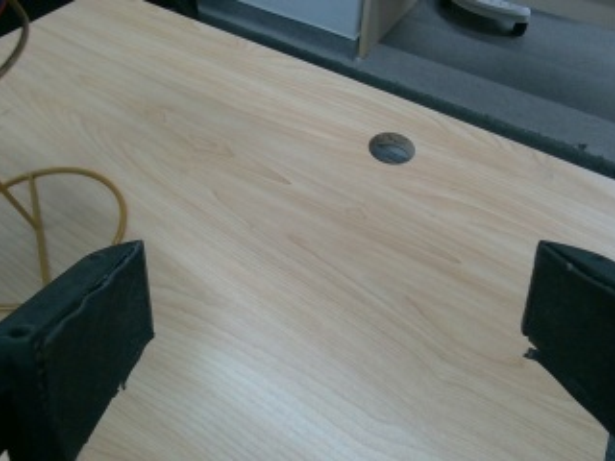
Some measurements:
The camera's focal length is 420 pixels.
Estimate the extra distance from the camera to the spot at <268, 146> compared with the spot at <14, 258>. 8.7 cm
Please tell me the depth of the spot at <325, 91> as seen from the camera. 50.9 cm
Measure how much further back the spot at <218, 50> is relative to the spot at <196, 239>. 18.2 cm
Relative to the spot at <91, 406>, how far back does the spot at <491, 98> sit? 139.8 cm
